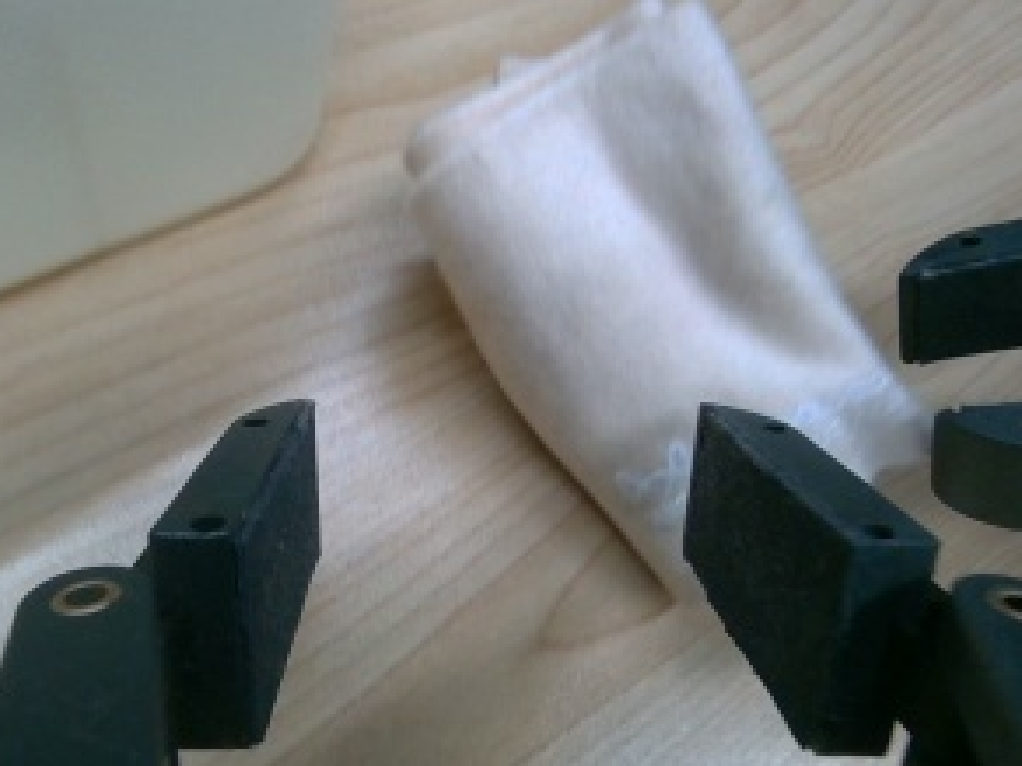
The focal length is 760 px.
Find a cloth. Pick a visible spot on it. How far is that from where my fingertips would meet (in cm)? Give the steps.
Where the fingertips would meet: pixel (495, 467), depth: about 11.4 cm
Cloth: pixel (631, 260), depth: about 11.7 cm
Ahead = object depth - fingertip depth = 11.7 - 11.4 = 0.3 cm
Right of the fingertips: about 2.1 cm
Down from the fingertips: about -3.2 cm
Total distance = sqrt(ahead^2 + right^2 + down^2) = sqrt(0.3^2 + 2.1^2 + (-3.2)^2) = 3.8 cm
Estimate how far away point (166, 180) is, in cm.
12.8
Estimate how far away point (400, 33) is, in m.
0.182
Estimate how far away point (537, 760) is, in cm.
11.0
